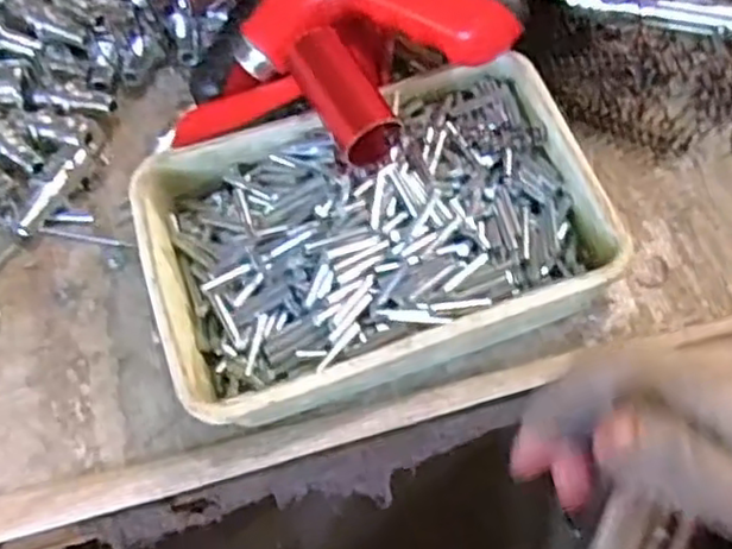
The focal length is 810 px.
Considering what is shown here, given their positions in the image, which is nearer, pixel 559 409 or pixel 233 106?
pixel 559 409

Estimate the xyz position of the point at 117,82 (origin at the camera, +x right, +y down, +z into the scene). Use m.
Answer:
(-0.140, -0.109, 0.465)

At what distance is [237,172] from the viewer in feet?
1.30

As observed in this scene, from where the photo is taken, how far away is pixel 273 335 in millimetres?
350

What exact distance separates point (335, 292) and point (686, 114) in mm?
213

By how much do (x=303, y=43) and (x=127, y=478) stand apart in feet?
0.68

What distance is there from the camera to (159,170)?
0.39 metres

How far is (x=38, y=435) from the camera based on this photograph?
1.214ft

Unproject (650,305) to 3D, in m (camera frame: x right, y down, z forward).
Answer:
(0.131, 0.015, 0.366)

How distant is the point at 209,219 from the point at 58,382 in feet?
0.34

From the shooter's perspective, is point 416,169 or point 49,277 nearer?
point 416,169

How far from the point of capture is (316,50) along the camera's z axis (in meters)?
0.37

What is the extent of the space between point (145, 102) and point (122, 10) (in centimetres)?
6.5

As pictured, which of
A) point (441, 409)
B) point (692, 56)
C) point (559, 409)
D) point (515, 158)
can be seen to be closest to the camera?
point (559, 409)

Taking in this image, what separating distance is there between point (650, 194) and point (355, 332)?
0.551ft

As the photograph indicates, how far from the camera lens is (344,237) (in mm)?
357

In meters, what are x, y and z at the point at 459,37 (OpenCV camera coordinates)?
(0.043, -0.110, 0.372)

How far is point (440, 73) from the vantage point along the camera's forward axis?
1.308 feet

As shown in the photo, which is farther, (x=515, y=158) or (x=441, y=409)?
(x=515, y=158)

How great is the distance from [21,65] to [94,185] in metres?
0.09

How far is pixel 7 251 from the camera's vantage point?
1.394 feet

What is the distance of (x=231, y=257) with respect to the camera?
365 millimetres

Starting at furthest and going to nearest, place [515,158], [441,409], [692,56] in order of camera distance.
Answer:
[692,56], [515,158], [441,409]
